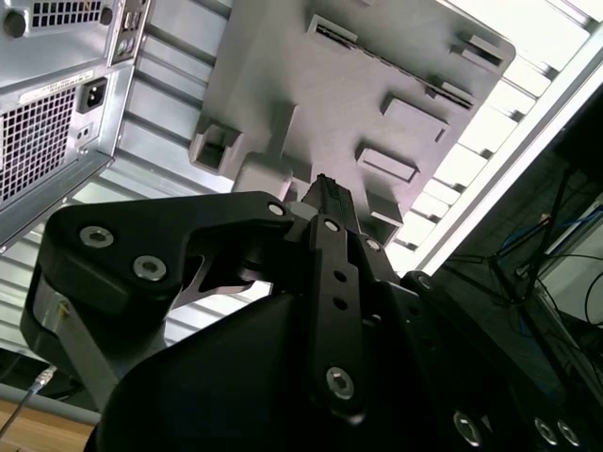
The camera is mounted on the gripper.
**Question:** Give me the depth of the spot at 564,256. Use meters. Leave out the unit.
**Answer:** 1.213

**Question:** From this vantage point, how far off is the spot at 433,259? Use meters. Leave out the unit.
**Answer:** 0.409

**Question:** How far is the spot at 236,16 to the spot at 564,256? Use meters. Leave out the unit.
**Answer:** 1.331

